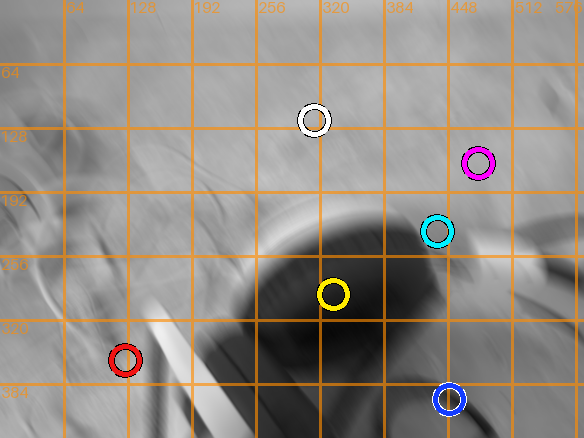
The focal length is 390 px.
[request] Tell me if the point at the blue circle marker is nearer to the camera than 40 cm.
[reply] Yes.
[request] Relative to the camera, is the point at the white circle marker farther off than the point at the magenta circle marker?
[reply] Yes.
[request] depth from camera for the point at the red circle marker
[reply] 25.5 cm.
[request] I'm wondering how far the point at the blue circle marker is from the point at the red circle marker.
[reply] 20.7 cm.
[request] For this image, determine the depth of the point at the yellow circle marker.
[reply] 15.3 cm.
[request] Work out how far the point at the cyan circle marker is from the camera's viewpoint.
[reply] 26.3 cm.
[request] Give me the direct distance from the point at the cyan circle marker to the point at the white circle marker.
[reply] 14.6 cm.
